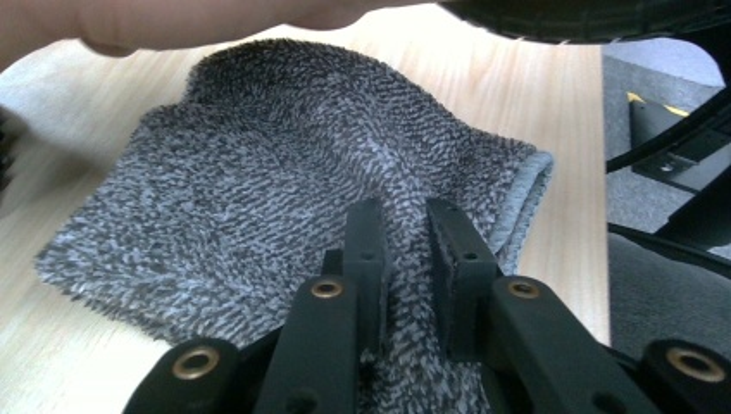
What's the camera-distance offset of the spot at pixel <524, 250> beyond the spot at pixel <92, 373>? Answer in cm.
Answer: 4.0
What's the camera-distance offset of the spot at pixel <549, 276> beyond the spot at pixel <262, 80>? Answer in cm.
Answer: 2.3
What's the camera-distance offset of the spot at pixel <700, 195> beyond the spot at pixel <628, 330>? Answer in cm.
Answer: 13.4
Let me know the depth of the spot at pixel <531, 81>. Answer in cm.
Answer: 19.8
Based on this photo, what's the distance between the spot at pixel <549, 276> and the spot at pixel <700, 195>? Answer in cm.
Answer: 30.1
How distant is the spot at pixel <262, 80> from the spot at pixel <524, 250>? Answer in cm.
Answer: 11.7
